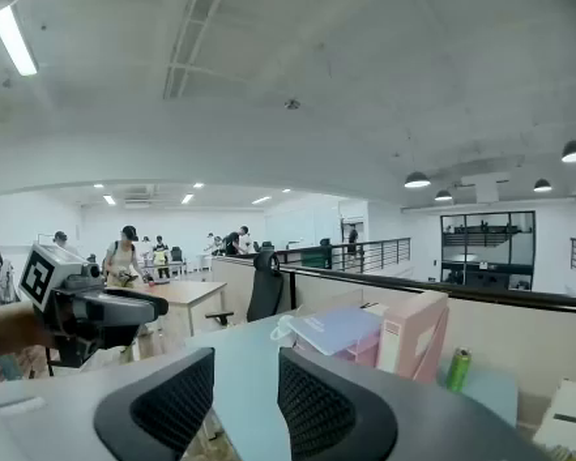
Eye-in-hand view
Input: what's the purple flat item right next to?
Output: a pink and cream box-like item
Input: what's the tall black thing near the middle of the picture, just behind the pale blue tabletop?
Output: It's an office chair.
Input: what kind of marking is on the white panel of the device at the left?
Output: black and white square tag
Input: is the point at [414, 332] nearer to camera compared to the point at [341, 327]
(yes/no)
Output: yes
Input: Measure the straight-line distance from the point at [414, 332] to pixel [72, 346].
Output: 0.60m
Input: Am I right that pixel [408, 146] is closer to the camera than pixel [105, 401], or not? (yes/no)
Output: no
